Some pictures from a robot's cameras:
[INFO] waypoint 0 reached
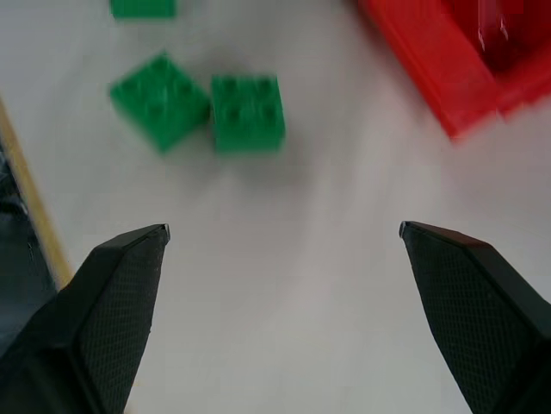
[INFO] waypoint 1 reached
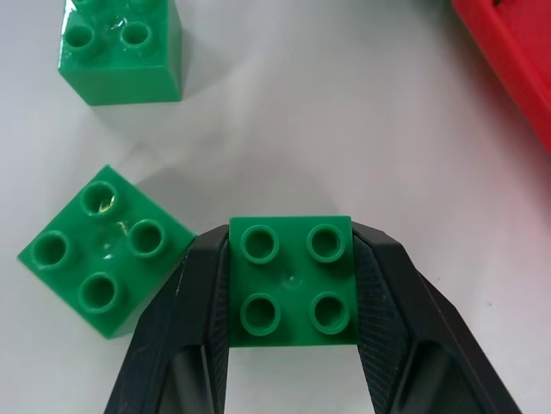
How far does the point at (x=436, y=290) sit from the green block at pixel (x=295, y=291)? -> 3.1 cm
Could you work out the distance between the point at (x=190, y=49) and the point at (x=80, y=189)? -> 6.4 cm
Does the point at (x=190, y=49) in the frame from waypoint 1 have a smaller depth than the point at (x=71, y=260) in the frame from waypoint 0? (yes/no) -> yes
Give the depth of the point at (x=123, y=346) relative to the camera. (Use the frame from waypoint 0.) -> 7.0 cm
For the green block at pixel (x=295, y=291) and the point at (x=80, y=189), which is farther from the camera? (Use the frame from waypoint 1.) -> the point at (x=80, y=189)
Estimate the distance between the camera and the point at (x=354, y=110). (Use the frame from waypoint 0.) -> 19.0 cm
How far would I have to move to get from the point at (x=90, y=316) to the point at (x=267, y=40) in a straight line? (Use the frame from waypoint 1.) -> 10.8 cm
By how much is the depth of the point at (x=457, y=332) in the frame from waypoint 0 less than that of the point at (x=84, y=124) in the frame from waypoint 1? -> 4.3 cm
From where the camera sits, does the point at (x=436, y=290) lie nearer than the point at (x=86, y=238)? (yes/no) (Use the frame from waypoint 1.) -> yes
